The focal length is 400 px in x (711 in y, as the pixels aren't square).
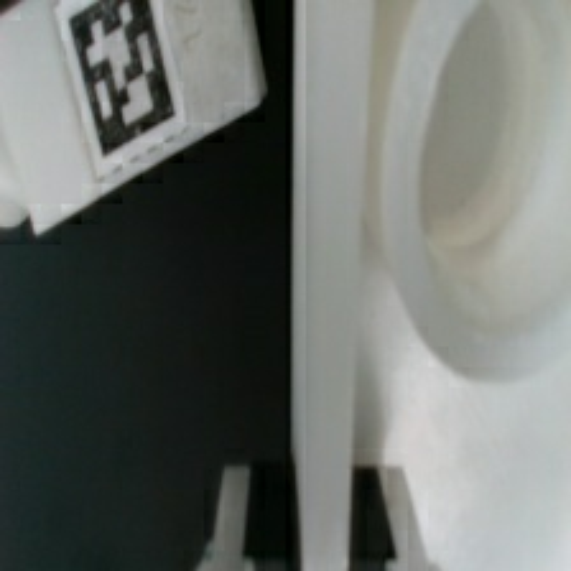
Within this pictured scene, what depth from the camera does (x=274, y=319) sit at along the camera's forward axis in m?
0.14

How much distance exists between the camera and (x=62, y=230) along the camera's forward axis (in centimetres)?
13.6

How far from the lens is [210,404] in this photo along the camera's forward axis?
147mm

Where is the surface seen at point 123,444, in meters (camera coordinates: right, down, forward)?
(-0.061, 0.034, 0.149)

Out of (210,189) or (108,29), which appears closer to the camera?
(108,29)

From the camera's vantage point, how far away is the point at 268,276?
139 millimetres

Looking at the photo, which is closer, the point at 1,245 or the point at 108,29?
the point at 108,29

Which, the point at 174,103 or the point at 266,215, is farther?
the point at 266,215

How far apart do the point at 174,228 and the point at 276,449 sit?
5.8 cm

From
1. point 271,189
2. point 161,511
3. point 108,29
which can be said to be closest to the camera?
point 108,29

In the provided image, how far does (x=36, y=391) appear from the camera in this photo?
0.15 metres

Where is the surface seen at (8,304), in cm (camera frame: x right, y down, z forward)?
(-9.8, 0.5, 14.1)

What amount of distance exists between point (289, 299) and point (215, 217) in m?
0.03

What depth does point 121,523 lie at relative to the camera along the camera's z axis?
0.15 m

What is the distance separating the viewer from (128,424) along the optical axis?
5.83 inches

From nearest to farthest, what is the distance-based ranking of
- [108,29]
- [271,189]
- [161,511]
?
1. [108,29]
2. [271,189]
3. [161,511]

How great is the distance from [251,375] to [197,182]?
0.04m

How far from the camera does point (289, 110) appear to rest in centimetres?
13.0

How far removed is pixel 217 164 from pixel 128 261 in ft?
0.12

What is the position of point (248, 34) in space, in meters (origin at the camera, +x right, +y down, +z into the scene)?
(-0.010, -0.033, 0.097)

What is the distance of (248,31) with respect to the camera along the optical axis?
0.10 metres

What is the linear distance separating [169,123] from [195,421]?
0.07 meters
